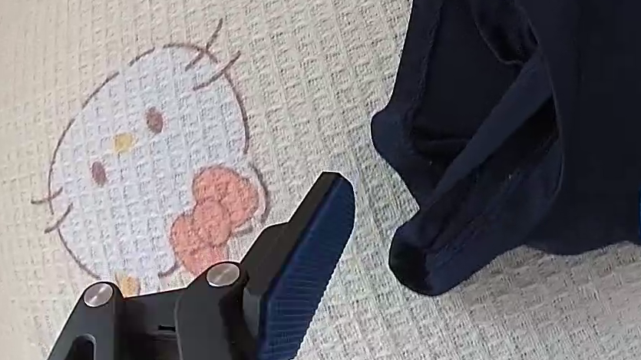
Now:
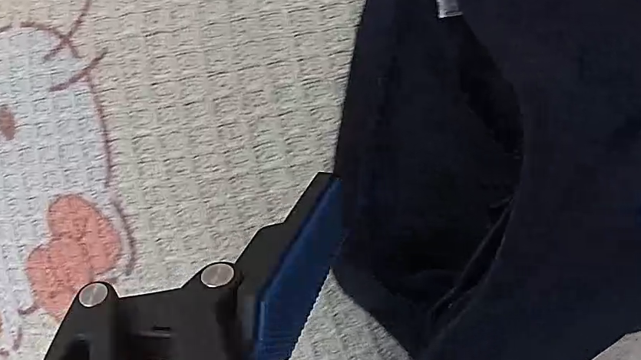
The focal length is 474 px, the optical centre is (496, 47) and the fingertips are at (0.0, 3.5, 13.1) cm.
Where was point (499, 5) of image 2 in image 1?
out of view
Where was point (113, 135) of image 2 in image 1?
[250, 113]
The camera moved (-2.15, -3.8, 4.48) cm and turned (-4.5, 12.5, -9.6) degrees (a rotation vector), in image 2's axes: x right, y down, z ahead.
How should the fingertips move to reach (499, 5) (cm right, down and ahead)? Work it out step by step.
Match in image 1: out of view, so can't triangulate
Depth by eye ≈ 16.9 cm
Right of the camera = (x - centre x) · depth / focal length = (499 - 496) · 16.9 / 474 = 0.1 cm
Down from the camera = (y - centre y) · depth / focal length = (5 - 47) · 16.9 / 474 = -1.5 cm
Offset = (right, down, depth) - fingertips = (0.1, -1.5, 16.9) - (0.0, 3.5, 13.1) = (0.1, -5.0, 3.8) cm
Is that point where the fingertips would close? no
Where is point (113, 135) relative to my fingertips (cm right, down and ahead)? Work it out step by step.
Match in image 1: (250, 113)
Lens distortion: too large to triangulate
Depth by eye ≈ 12.6 cm
Right of the camera ≈ -13.7 cm
Down from the camera ≈ 3.2 cm
Offset = (right, down, depth) - fingertips = (-13.7, 3.2, 12.6) - (0.0, 3.5, 13.1) = (-13.7, -0.3, -0.5) cm
Is that point where the fingertips would close? no
